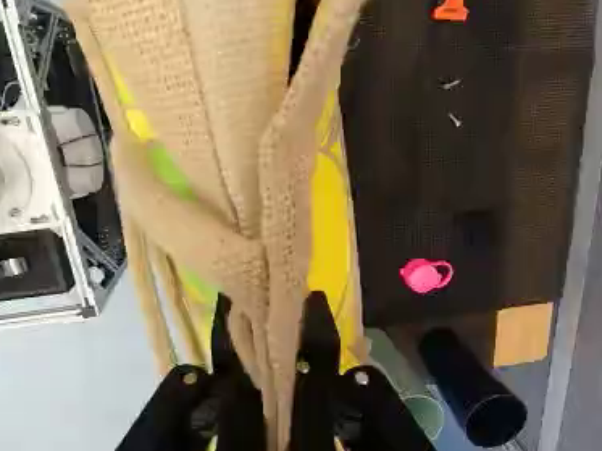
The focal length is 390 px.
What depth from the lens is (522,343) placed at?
0.72m

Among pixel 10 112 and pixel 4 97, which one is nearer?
pixel 10 112

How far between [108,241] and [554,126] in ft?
2.83

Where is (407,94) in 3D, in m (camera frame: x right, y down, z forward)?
(0.147, -0.182, 0.541)

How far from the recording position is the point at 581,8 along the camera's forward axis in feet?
1.75

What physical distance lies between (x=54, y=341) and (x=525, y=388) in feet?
4.25

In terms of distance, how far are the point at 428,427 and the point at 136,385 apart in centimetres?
109.3

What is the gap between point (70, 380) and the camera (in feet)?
4.11

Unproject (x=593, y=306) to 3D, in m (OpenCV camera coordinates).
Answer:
(0.458, 0.126, 0.643)

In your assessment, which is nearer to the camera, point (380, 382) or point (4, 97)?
point (380, 382)

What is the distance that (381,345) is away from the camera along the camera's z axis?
628mm

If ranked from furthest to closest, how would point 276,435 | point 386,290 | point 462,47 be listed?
point 386,290
point 462,47
point 276,435

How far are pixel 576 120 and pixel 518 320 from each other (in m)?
0.34

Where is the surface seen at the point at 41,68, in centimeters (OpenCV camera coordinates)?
(-40.6, -24.5, 56.1)

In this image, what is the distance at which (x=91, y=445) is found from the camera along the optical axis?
135.2 centimetres

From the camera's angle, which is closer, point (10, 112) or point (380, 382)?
point (380, 382)

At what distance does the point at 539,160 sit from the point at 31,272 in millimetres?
862

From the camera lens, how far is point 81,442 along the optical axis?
4.397ft

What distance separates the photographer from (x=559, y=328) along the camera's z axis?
0.72 m

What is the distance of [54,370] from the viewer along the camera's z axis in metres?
1.23

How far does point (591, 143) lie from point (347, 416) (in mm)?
650

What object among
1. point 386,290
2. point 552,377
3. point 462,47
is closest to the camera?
point 462,47

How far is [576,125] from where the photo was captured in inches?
23.31
